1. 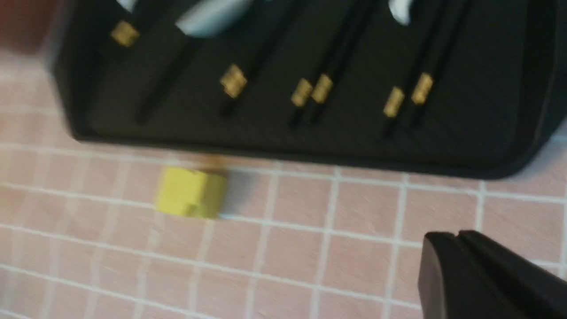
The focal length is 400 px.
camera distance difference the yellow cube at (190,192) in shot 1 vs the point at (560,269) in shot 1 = 6 cm
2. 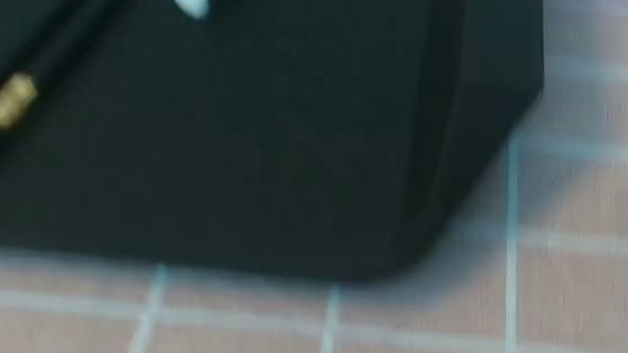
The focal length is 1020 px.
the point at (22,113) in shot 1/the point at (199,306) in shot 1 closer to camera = the point at (199,306) in shot 1
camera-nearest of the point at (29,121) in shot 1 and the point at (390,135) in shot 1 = the point at (390,135) in shot 1
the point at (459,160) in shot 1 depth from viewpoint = 27 cm
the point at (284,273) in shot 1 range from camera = 30 cm
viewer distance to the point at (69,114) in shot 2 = 33 cm
